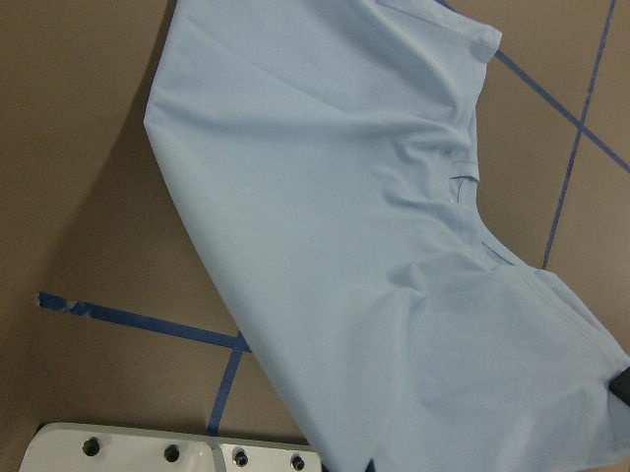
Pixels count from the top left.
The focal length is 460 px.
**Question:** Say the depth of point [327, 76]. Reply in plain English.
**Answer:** The depth of point [327, 76] is 41.5 cm.

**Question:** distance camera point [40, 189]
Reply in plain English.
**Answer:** The camera depth at point [40, 189] is 31.3 cm.

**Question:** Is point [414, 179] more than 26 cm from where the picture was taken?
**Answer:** yep

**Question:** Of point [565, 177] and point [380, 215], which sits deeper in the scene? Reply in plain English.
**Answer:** From the camera's viewpoint, the farther of point [565, 177] and point [380, 215] is point [565, 177].

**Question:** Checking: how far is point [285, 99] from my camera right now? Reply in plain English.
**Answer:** Point [285, 99] has a depth from the camera of 38.9 cm.

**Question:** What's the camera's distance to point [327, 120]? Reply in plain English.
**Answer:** Measured from the camera, point [327, 120] is 41.2 cm away.

